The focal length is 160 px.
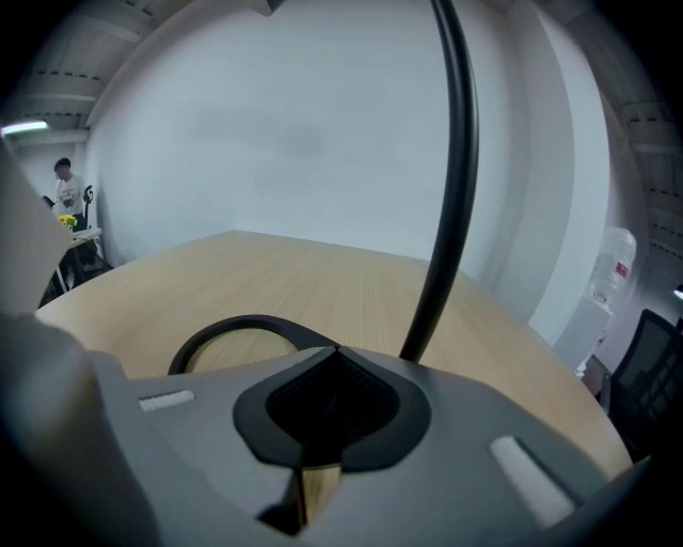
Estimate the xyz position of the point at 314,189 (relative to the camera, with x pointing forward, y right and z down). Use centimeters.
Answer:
(52.3, -9.9, -28.1)

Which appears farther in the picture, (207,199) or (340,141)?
(207,199)

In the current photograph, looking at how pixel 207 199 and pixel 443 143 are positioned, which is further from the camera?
pixel 207 199

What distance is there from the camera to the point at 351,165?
0.48m

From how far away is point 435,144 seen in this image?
1.343 feet

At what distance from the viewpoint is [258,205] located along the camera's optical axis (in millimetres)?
558

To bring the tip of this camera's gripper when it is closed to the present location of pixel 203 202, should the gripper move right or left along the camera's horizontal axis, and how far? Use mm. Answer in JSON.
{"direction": "left", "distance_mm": 626}

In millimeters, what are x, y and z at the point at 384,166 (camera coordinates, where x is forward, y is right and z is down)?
(465, 138, -341)

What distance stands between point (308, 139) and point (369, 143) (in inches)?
8.06

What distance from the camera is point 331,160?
476mm

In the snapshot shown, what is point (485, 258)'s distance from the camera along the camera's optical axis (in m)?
0.53

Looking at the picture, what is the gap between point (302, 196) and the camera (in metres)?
0.54

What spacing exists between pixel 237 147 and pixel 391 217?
0.65 meters

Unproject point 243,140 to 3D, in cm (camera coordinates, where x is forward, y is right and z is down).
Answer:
(45.9, -37.8, -49.7)

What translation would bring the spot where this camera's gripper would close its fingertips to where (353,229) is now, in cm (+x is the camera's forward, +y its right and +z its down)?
(45.9, 4.7, -20.1)

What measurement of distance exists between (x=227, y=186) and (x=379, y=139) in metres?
0.60

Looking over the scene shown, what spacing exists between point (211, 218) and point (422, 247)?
0.91 m

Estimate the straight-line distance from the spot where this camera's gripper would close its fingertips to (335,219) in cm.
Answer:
50.9

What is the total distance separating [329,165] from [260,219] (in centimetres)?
33.1

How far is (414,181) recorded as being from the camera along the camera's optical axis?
472mm

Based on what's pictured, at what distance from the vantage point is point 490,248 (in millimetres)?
514

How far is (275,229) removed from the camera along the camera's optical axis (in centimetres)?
59.6

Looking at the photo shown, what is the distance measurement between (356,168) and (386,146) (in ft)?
0.40
